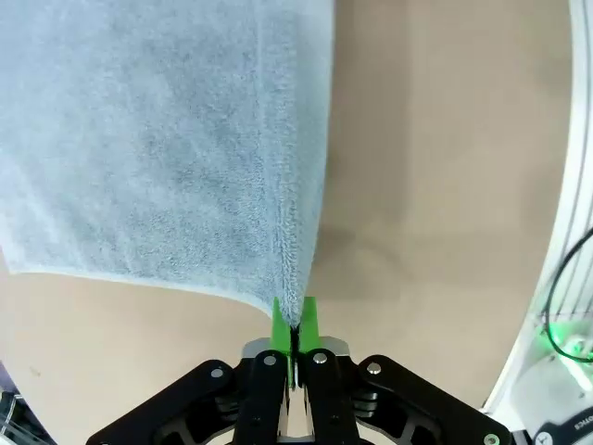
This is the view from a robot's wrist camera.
<question>dist the towel located at [168, 139] to point [75, 368]?
1) 0.277 meters
2) 0.437 meters
3) 0.691 meters</question>
<answer>1</answer>
<question>From this vantage point, how far off is the towel located at [168, 139]?
1) 0.101 meters
2) 0.060 meters
3) 0.035 meters
4) 0.172 meters</question>
<answer>4</answer>
<question>Find the distance between point [399, 287] and the camera.
1) 0.194 meters
2) 0.075 meters
3) 0.311 meters
4) 0.121 meters</question>
<answer>1</answer>
<question>What's the difference between how far point [75, 368] is and how far point [57, 172] is from the camera?
1) 0.156 meters
2) 0.085 meters
3) 0.286 meters
4) 0.522 meters</question>
<answer>2</answer>
<question>distance camera point [69, 138]
1) 0.282 meters
2) 0.183 meters</question>
<answer>2</answer>
<question>Could you estimate how far point [195, 269] is from the camera?
1) 0.114 meters
2) 0.205 meters</question>
<answer>2</answer>
<question>Point [84, 122] is how far from point [57, 172]?
1) 0.013 meters
2) 0.047 meters
3) 0.090 meters
4) 0.025 meters</question>
<answer>2</answer>
